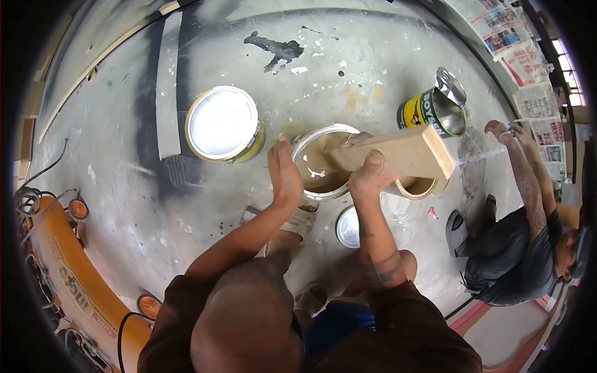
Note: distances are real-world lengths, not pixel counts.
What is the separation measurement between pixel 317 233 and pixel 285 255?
162 mm

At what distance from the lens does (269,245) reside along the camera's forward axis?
0.564 metres

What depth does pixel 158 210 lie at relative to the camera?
558mm

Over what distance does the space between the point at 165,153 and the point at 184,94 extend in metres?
0.214

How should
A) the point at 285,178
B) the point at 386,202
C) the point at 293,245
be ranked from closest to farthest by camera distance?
the point at 285,178 → the point at 293,245 → the point at 386,202

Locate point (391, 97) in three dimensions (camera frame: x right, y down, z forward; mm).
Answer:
(338, -327, 583)

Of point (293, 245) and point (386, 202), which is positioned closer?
point (293, 245)

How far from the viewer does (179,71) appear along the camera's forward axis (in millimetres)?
504

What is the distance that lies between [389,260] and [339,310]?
0.766 ft

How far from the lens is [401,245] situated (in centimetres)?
63.8

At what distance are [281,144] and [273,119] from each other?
0.272 m

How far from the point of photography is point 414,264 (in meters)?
0.472

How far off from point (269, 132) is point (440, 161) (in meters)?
0.503

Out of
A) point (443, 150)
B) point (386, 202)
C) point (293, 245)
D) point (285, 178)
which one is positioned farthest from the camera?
point (386, 202)

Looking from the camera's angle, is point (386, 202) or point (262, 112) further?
point (386, 202)

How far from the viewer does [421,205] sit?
636 mm

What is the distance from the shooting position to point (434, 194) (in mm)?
623

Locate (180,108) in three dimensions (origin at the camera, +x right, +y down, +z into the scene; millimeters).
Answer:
(-408, -265, 525)

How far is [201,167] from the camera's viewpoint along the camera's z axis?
0.556m

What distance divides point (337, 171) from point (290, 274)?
1.335 ft

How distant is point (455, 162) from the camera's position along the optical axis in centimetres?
63.7

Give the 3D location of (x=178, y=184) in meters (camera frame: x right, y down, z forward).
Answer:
(-0.407, -0.007, 0.555)

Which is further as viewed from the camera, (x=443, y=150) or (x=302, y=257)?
(x=302, y=257)
